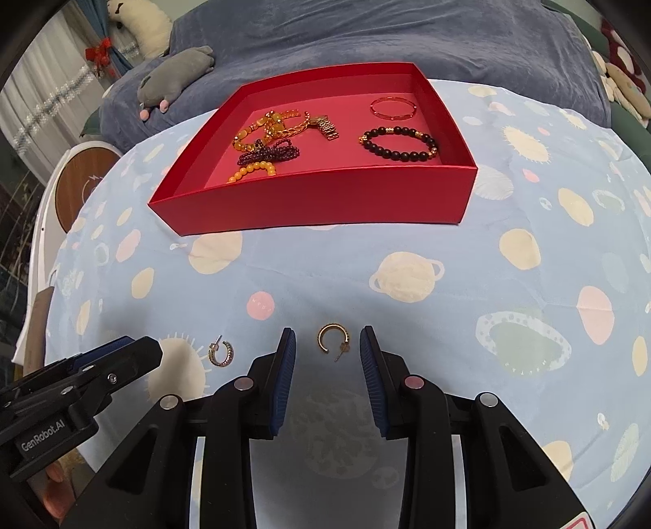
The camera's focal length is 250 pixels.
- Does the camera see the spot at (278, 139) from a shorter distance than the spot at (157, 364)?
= No
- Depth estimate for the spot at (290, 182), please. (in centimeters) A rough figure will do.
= 14
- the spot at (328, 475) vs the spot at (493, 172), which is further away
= spot at (493, 172)
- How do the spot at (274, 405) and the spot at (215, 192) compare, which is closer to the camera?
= spot at (274, 405)
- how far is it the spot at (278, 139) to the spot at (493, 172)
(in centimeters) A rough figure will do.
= 22
